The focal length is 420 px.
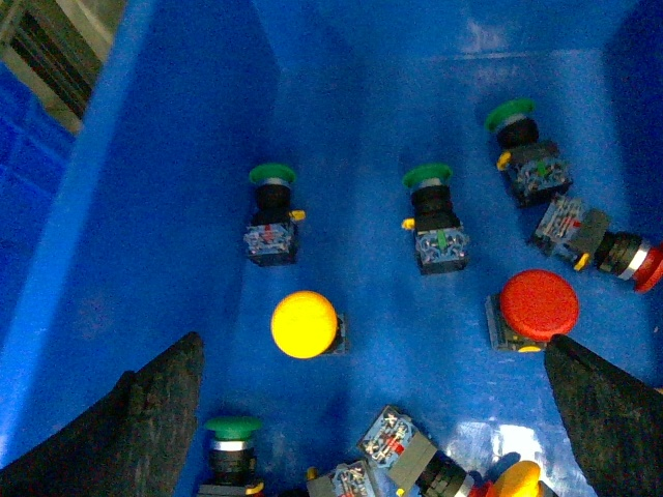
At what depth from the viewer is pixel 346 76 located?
0.389 m

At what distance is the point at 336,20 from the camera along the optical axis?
351mm

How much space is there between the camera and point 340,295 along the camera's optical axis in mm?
304

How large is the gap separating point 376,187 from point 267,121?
0.120m

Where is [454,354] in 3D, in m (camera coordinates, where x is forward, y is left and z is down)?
(0.275, -0.082, 0.068)

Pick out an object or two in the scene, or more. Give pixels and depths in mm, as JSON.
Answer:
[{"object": "yellow button", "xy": [306, 324], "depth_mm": 228}]

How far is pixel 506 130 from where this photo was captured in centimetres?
30.5

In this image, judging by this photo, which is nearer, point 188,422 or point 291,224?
point 188,422

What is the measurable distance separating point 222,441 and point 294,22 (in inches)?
13.17

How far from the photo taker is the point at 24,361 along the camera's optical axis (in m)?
0.151

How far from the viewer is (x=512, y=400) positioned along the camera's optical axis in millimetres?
259

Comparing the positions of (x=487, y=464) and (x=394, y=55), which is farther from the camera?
(x=394, y=55)

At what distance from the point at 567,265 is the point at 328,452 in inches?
8.02

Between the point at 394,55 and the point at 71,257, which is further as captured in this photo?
the point at 394,55

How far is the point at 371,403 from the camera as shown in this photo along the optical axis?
270 millimetres

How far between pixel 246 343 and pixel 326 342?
9.5 centimetres

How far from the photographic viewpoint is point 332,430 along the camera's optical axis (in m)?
0.267

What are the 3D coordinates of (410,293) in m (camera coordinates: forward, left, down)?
(0.296, -0.057, 0.029)
